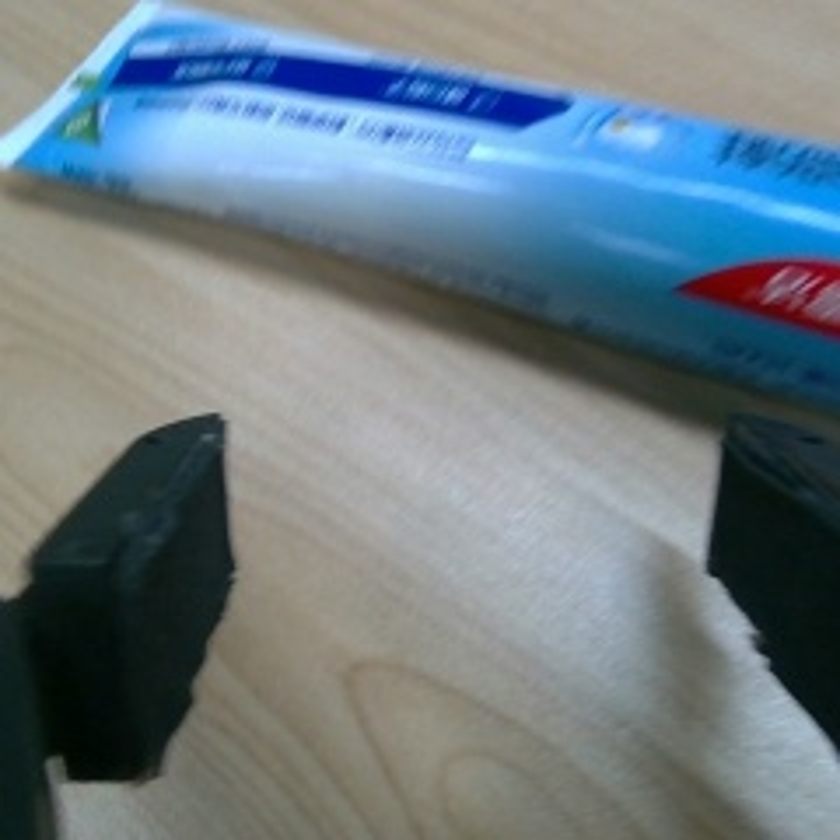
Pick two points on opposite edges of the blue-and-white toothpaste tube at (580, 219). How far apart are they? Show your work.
Physical size ~ 3.7 cm
Edge pixels: (558, 324), (607, 99)
Apparent size = sqrt((607 - 558)**2 + (324 - 99)**2) = 230 px
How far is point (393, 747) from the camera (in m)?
0.115
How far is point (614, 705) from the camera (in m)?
0.113
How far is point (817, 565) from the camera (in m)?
0.074
